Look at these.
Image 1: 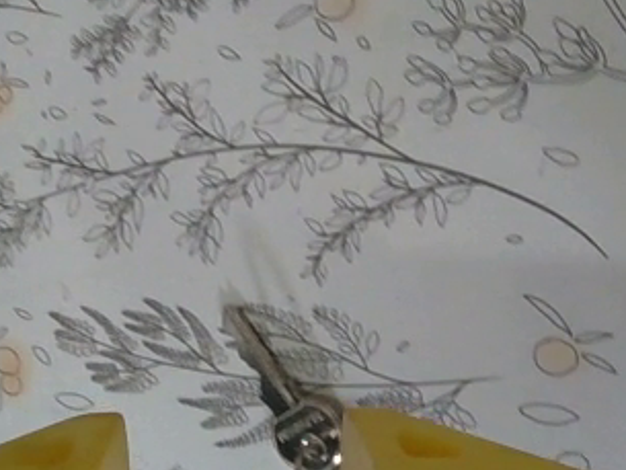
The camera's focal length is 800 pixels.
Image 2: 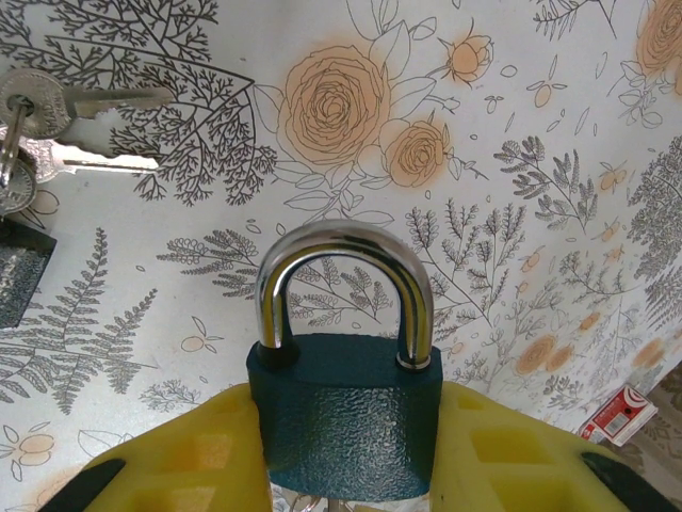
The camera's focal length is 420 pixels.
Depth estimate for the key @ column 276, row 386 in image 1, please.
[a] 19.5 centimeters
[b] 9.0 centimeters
a
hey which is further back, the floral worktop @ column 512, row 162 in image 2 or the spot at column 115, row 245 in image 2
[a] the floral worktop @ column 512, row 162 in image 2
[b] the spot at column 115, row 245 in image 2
a
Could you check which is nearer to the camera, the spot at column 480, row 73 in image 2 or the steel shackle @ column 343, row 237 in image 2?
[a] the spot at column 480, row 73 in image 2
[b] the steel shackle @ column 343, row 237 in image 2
b
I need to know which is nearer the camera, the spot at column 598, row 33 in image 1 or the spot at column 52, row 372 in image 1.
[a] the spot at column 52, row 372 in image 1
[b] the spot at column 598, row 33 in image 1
b
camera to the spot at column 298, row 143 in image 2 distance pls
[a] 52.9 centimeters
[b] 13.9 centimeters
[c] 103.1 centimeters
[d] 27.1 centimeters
b
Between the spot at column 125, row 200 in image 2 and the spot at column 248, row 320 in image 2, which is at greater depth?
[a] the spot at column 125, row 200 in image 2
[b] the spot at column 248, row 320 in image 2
b
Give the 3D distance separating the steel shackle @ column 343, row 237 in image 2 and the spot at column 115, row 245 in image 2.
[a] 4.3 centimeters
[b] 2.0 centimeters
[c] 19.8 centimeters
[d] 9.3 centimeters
d
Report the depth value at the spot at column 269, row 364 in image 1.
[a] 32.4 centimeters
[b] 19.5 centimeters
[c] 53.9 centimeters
b
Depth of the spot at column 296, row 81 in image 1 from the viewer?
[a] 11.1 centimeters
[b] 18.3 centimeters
b
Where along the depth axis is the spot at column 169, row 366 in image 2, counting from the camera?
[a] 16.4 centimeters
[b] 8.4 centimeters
a
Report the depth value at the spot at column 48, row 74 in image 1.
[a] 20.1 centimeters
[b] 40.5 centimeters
a
